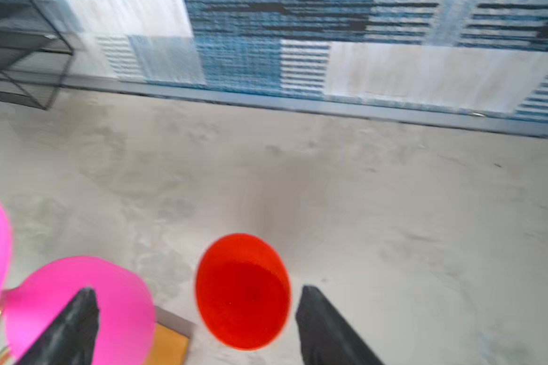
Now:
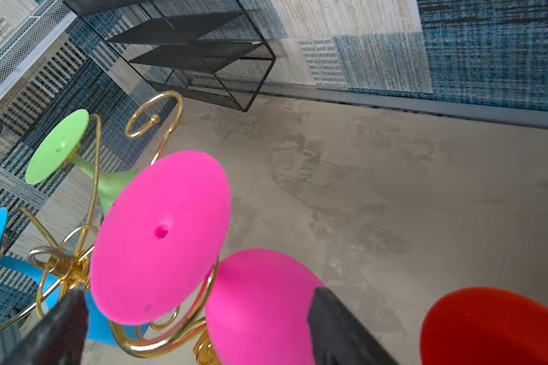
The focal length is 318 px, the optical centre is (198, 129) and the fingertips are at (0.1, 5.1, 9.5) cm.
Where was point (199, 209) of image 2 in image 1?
out of view
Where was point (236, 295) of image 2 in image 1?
[37, 313]
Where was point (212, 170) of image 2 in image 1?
out of view
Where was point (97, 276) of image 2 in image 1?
out of view
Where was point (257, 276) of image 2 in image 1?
[57, 288]
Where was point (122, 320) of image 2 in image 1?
out of view
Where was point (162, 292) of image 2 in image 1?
out of view
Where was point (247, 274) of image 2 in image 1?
[47, 290]
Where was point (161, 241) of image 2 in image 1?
out of view
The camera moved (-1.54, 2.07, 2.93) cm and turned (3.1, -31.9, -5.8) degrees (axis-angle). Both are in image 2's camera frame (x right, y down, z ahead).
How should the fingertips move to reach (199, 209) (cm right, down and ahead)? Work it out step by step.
Same point in image 1: out of view, so can't triangulate
Depth by eye ≈ 13.4 cm
Right of the camera ≈ 0.0 cm
Down from the camera ≈ 3.1 cm
Offset = (right, down, depth) - fingertips = (0.0, 3.1, 13.4) - (0.1, 5.1, 9.5) = (-0.1, -2.0, 3.9) cm
Would the fingertips close on that exact spot? no
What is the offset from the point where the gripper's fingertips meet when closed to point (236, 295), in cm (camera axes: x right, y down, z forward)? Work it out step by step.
Same point in image 1: (37, 313)
Lens distortion: small
Corrected for the turn = (37, 313) rotated by (-3.1, 31.9, 5.8) degrees = (208, 306)
Shift in x = 208 - 236 = -28 px
Pixels from centre = 208 - 198 = 10 px
Depth = (focal length * move right - pixels from centre * move ahead) / shift = (318 * (-1.54) - 10 * 2.93) / (-28) = (-489.72 - 29.3) / (-28) = -519.02 / (-28) = 18.5 cm
Right of the camera ≈ 2.2 cm
Down from the camera ≈ 9.0 cm
Offset = (right, down, depth) - fingertips = (2.2, 9.0, 18.5) - (0.1, 5.1, 9.5) = (2.1, 3.9, 9.0) cm
Would the fingertips close on that exact spot? no
